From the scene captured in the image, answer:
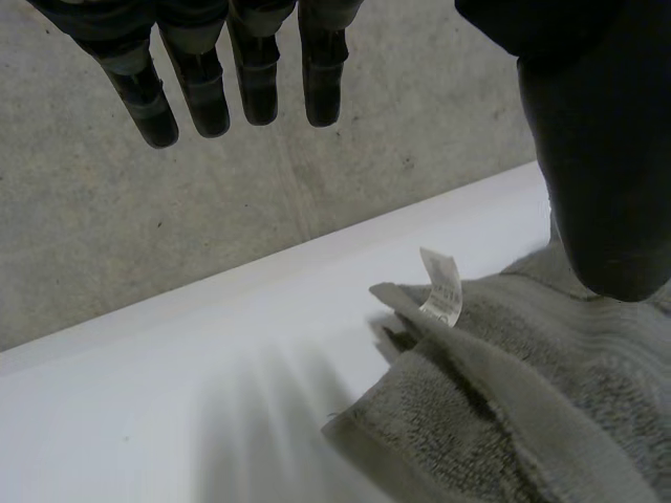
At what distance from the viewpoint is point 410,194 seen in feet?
2.421

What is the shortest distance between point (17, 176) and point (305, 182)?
1.298 ft

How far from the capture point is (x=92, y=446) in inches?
10.58

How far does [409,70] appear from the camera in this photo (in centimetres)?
69.5

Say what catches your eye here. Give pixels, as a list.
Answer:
- label (441, 287)
- towel (524, 398)

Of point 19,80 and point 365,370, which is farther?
point 19,80

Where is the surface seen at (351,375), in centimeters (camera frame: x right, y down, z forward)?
(1.0, 8.0, 27.1)

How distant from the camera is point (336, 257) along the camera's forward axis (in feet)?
1.797

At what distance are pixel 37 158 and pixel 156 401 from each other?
0.432 m

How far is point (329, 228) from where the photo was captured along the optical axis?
0.699m

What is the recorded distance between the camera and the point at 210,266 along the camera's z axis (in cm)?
64.5

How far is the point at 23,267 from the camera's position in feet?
1.846

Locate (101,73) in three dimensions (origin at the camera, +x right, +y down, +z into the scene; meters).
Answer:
(-0.317, -0.244, 0.550)

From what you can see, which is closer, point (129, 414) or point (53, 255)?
point (129, 414)

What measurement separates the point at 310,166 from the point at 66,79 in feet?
1.155

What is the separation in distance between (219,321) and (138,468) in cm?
20.1

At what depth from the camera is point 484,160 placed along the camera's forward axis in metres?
0.778

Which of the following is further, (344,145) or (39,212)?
(344,145)
